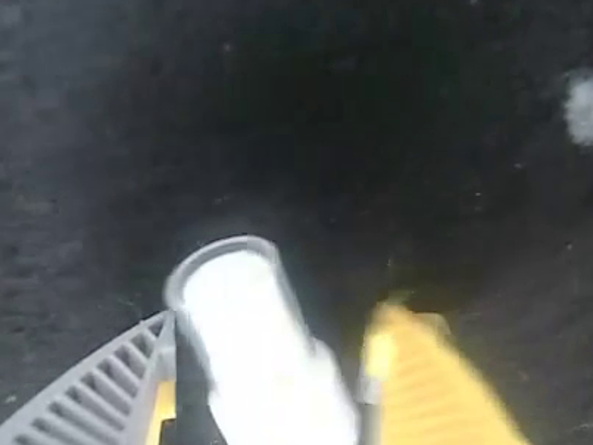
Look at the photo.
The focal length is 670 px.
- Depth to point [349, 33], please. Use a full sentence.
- The estimated depth of point [349, 33] from the camera is 0.095 m.
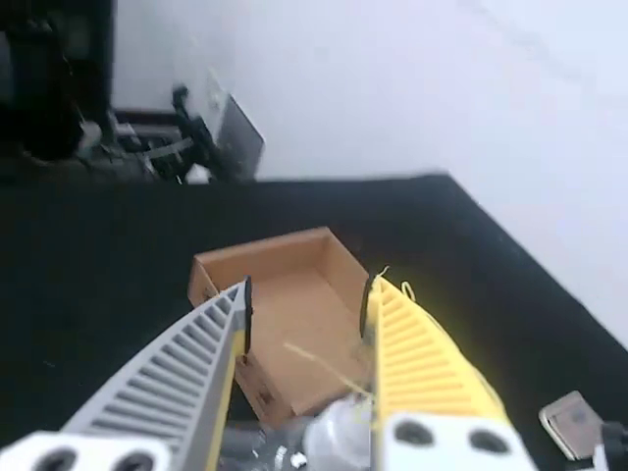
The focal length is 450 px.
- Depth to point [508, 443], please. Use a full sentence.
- The estimated depth of point [508, 443] from the camera is 0.074 m.
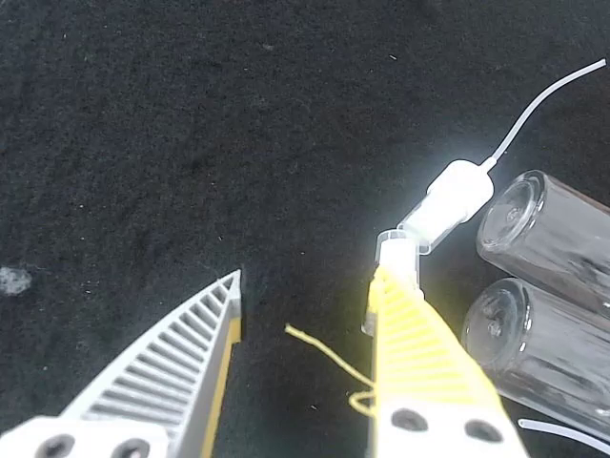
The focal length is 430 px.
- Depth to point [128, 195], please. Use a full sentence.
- The estimated depth of point [128, 195] from the camera is 0.173 m.
